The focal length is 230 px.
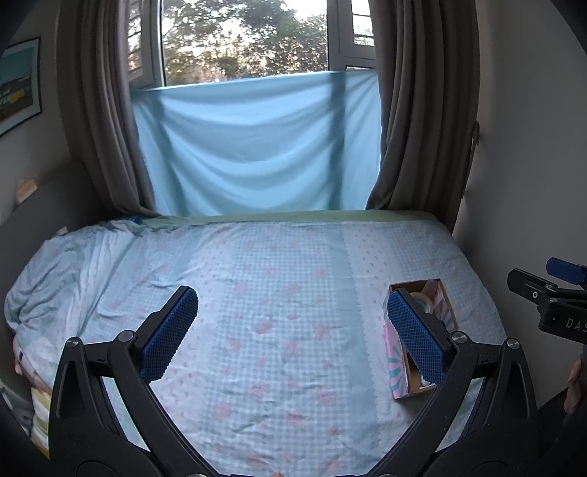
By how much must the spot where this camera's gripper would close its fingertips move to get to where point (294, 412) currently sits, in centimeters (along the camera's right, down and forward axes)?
(0.2, 40.1, 25.9)

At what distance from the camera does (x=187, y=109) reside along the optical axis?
0.93 meters

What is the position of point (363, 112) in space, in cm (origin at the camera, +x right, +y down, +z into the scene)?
(32.8, -53.3, 93.9)

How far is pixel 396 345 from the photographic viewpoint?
458 mm

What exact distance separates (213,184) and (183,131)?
33.5 centimetres

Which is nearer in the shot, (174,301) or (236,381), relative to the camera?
(174,301)

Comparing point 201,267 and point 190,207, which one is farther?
point 190,207

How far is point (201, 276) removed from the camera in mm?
743

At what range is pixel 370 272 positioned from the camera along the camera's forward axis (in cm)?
72.4

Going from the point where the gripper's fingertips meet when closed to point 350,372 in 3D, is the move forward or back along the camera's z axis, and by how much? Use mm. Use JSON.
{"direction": "forward", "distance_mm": 337}

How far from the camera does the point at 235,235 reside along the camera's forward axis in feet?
2.99

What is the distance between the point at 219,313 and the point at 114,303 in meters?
0.45

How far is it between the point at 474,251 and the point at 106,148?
1852 mm

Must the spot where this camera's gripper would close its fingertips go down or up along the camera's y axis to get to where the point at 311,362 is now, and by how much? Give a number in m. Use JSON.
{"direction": "down", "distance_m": 0.317}

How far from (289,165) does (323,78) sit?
46.6 centimetres

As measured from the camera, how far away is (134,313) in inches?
23.50

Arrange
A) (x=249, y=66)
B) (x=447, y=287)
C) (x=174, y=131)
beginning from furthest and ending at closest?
(x=174, y=131), (x=249, y=66), (x=447, y=287)

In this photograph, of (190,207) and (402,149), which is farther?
(190,207)

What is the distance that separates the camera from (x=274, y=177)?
1.16 metres

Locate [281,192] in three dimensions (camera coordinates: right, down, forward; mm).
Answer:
(-66, -176, 1200)

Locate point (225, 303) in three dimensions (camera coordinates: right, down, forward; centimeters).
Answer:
(-21.3, 24.4, 65.5)

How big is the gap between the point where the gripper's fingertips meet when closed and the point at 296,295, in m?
0.57

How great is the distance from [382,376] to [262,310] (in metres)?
0.39

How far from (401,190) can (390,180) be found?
0.08 m

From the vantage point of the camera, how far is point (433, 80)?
25.05 inches

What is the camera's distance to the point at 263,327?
59.2cm

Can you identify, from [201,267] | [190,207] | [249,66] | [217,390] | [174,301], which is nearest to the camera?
[174,301]
